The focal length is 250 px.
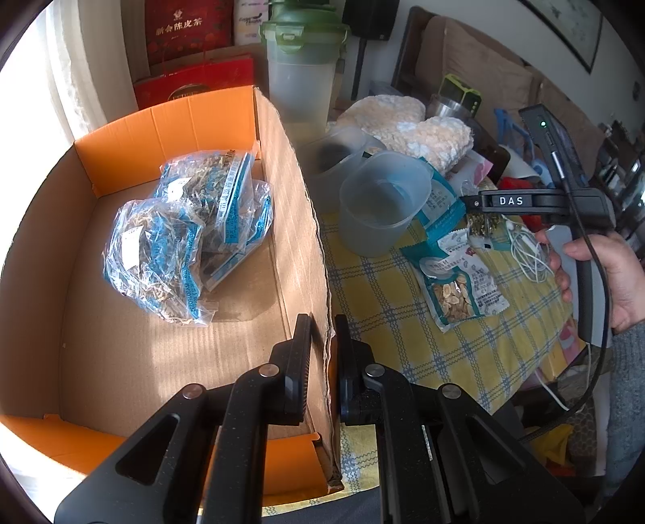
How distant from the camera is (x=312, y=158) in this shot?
8.77 inches

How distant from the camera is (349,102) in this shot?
674 mm

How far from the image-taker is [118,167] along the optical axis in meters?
0.207

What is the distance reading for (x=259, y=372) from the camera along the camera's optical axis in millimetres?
75

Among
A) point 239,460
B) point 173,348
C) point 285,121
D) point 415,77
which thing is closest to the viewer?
point 239,460

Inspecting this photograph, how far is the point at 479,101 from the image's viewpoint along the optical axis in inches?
18.01

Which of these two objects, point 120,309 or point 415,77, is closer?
point 120,309

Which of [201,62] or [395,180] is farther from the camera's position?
[201,62]

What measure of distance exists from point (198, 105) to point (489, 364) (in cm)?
35.9

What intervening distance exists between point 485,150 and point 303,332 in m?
0.588

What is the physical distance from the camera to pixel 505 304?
18.0cm

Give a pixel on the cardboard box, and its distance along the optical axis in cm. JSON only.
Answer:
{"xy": [298, 226], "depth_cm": 12.5}

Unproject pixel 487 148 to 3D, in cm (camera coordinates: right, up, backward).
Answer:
(38.6, 25.9, -43.7)

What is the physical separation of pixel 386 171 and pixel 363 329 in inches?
5.10

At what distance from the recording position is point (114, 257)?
0.452 ft

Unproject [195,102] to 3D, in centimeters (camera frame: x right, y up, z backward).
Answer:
(-12.5, 15.8, -18.8)

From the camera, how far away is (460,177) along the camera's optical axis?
0.255 m

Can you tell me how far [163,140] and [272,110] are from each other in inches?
5.67
